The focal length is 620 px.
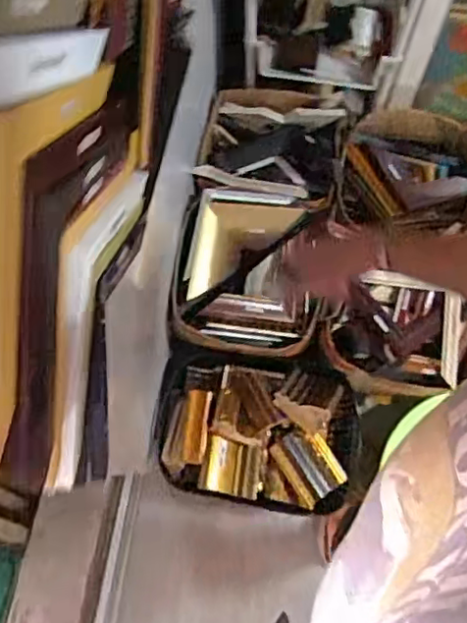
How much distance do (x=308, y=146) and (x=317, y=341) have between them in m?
0.44

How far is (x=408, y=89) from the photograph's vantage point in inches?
57.56

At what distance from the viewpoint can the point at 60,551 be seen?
1.36m

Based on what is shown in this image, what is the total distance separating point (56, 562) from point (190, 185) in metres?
0.82

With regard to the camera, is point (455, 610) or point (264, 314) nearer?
point (455, 610)

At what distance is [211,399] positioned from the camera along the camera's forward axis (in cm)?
124.7

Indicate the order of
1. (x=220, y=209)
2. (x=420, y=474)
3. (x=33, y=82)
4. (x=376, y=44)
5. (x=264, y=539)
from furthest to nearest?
(x=264, y=539)
(x=376, y=44)
(x=220, y=209)
(x=420, y=474)
(x=33, y=82)

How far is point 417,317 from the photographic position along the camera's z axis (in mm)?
1217

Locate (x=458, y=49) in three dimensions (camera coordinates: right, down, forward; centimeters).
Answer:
(53.4, -61.7, 140.5)

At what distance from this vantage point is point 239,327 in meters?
1.24

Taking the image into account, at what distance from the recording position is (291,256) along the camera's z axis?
4.049 ft

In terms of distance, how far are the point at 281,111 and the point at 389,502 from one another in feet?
3.47

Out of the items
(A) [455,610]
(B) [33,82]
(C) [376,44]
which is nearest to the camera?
(A) [455,610]

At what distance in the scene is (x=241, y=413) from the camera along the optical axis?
4.001ft

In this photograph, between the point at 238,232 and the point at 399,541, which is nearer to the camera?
the point at 399,541

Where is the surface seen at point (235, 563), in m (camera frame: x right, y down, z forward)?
(0.004, 0.525, 1.430)

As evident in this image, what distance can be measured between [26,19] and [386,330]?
100.8 centimetres

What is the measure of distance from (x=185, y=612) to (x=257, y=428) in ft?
1.47

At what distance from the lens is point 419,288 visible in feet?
3.99

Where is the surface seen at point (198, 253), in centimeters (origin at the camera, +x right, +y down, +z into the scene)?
(-6.7, -11.5, 119.5)

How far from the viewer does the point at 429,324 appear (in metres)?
1.20

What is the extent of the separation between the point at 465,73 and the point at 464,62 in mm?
35

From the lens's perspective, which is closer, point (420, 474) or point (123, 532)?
point (420, 474)
